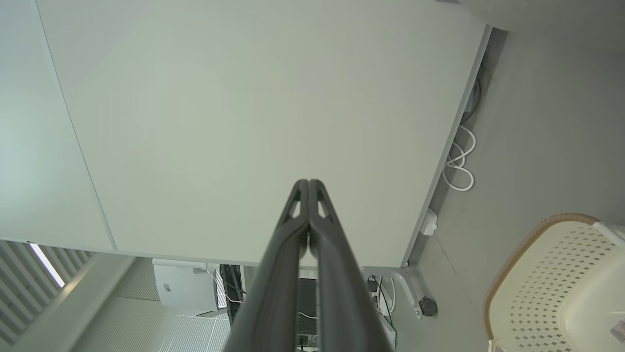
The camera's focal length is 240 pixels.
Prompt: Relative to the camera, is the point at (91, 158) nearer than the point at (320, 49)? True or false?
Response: false

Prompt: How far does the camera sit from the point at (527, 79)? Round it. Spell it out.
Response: fifty-six centimetres

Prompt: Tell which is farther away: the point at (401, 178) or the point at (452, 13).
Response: the point at (401, 178)

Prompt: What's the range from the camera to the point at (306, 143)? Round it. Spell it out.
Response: seventy-five centimetres

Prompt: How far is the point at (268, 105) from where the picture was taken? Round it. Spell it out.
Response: sixty-nine centimetres

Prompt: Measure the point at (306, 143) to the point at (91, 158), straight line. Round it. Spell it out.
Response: seventy-one centimetres

